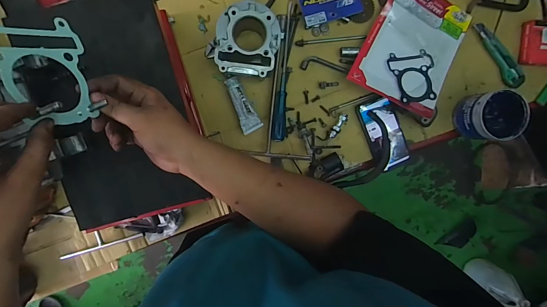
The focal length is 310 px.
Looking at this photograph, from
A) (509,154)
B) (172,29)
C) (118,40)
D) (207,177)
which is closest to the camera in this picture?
(207,177)

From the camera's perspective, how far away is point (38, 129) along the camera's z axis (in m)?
0.283

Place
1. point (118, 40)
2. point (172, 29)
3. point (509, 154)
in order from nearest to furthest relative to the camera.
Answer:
point (118, 40), point (172, 29), point (509, 154)

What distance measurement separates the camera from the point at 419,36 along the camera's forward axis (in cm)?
66.2

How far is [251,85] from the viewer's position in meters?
0.658

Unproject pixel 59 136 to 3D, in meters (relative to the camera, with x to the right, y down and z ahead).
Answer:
(-0.315, -0.026, 0.453)

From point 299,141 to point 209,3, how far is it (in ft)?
1.119

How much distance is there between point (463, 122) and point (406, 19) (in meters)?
0.256

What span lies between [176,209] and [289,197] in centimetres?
34.5

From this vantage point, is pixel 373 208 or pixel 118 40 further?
pixel 373 208

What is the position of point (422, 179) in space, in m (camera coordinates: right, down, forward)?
(0.700, 0.123, 1.443)

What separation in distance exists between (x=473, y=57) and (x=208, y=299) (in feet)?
2.500

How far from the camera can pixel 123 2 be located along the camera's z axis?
476mm

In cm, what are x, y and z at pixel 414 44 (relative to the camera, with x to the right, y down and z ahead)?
(30.4, -23.5, 66.1)

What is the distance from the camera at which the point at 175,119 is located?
14.40 inches

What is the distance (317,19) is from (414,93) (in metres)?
0.252

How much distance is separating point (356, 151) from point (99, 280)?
1.333m

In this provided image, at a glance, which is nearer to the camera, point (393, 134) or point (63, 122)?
point (63, 122)

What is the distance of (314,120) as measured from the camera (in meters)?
0.678

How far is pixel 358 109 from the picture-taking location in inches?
26.62

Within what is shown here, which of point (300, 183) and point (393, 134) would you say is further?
point (393, 134)

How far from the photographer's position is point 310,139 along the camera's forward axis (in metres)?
0.683

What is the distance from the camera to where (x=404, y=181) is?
144.5 centimetres
